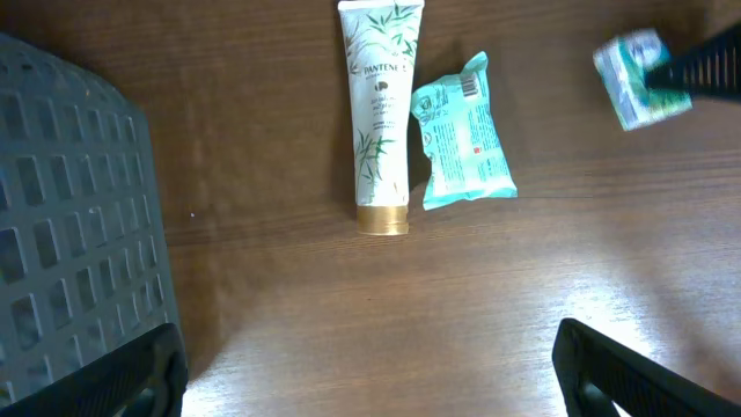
Compared with the jaws, the grey slatted basket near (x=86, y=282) is off to the left.
The distance from the fingertips to the teal wipes pack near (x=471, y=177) is 263 mm.
For the tool tip to get to the Pantene tube, move it 7 mm to the right, 75 mm up and 297 mm forward.
The estimated depth of the grey slatted basket from the camera is 242 mm.
